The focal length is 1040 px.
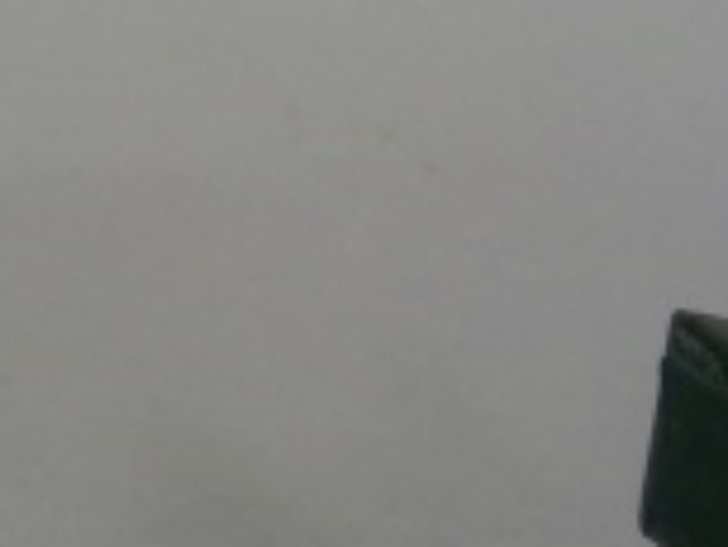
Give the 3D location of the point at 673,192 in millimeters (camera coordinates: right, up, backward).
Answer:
(59, 16, -218)

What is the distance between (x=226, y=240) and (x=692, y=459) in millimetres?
107

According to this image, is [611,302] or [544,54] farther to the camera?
[544,54]

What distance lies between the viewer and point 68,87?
0.199 meters

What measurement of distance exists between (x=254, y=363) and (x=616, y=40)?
4.89 inches

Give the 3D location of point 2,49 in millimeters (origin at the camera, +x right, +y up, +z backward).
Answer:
(-73, 45, -201)

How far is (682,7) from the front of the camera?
0.258 metres

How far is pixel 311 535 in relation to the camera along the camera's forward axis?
0.153 m

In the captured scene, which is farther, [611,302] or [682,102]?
[682,102]

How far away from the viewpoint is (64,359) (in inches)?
6.34

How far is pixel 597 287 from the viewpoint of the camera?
0.197 m

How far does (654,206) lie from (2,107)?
5.02 inches

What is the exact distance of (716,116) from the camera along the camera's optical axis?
0.235 meters

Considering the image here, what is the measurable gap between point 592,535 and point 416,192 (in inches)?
2.80

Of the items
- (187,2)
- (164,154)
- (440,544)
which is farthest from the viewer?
(187,2)

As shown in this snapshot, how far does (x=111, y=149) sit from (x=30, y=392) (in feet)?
0.179

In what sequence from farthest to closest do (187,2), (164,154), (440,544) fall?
(187,2), (164,154), (440,544)

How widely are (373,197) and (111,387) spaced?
0.213 ft

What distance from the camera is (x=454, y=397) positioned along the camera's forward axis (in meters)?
0.175

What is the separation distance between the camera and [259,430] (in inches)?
6.38

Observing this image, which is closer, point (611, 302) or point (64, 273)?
point (64, 273)

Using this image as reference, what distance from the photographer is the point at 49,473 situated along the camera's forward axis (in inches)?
5.84

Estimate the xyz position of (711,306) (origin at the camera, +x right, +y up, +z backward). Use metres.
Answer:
(0.061, -0.006, -0.200)
